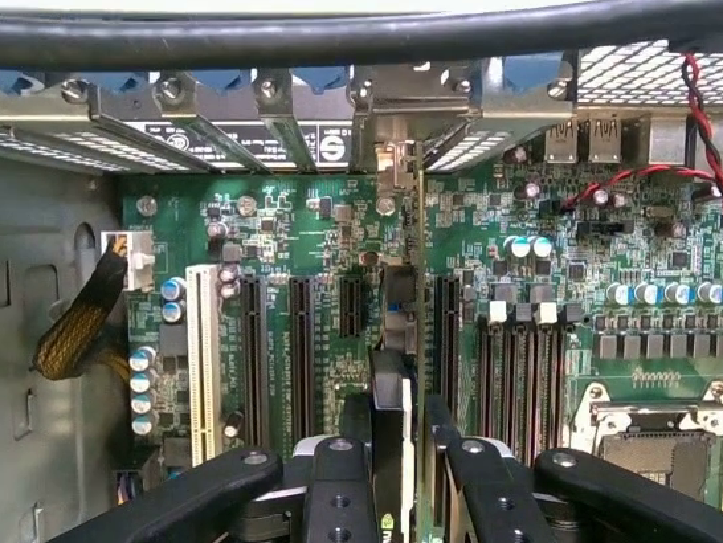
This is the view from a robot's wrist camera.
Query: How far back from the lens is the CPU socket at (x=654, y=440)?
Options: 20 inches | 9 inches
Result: 9 inches
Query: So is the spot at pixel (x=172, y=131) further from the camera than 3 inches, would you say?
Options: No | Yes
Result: Yes
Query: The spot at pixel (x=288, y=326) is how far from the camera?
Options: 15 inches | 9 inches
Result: 9 inches
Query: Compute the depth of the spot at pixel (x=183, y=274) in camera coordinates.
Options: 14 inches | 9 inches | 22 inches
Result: 9 inches
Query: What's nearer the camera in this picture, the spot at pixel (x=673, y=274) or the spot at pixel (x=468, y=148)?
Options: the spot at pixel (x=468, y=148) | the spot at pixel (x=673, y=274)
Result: the spot at pixel (x=468, y=148)
